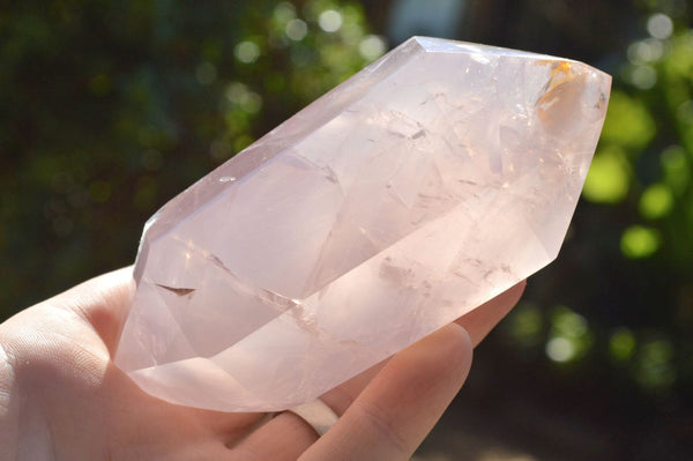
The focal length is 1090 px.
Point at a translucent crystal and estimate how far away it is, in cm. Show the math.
Location: (362, 224)
Edges: (126, 370), (604, 75)
Apparent size = √((604 - 126)² + (370 - 75)²) = 562 px
Real size ≈ 13.0 cm
Distance = focal length · real size / apparent size = 1090 · 13.0 / 562 = 25.2 cm
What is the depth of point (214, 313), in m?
0.248
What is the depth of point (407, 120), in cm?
25.1
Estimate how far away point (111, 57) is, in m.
0.346
